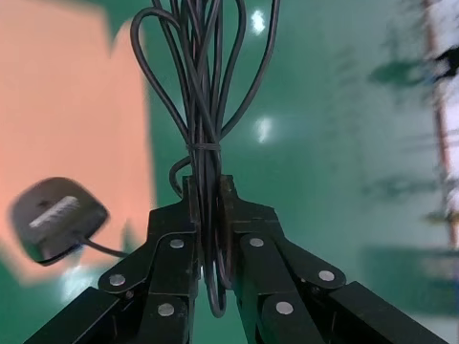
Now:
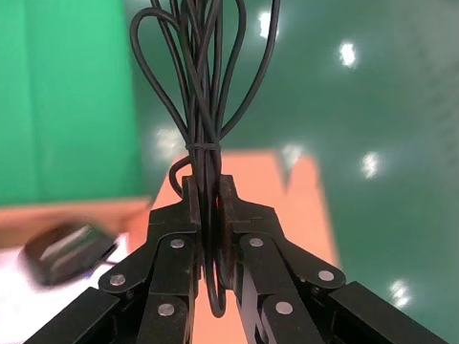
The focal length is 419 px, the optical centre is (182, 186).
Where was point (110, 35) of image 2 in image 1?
out of view
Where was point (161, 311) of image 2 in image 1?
on the gripper
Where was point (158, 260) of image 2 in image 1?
on the gripper
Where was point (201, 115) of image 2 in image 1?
on the gripper
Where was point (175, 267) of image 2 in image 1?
on the gripper
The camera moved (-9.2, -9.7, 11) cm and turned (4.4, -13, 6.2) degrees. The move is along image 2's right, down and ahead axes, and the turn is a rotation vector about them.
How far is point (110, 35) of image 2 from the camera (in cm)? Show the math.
In image 1: out of view, so can't triangulate
Depth: about 43.7 cm
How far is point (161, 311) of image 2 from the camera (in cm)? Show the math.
In image 1: it moves with the camera, so can't triangulate
Depth: about 8.9 cm
